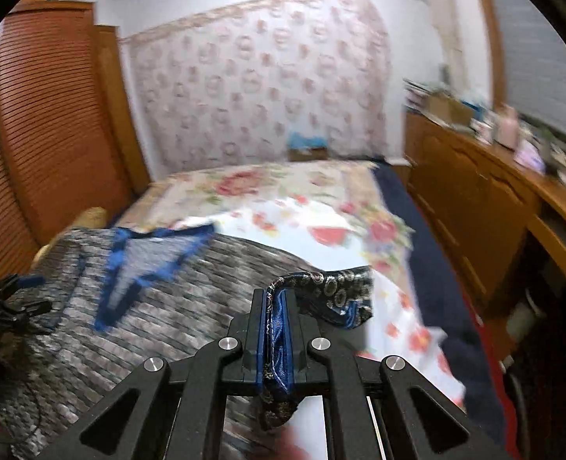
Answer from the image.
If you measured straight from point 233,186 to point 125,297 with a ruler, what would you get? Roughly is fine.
841 mm.
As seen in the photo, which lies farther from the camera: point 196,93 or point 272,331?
Point 196,93.
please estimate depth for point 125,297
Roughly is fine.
187 mm.
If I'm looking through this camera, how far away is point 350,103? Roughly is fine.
1682 mm.
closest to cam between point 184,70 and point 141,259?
Point 141,259.
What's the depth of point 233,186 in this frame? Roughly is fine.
990 mm.
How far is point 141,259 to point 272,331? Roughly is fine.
207 mm.
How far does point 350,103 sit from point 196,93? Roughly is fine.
1253 mm.
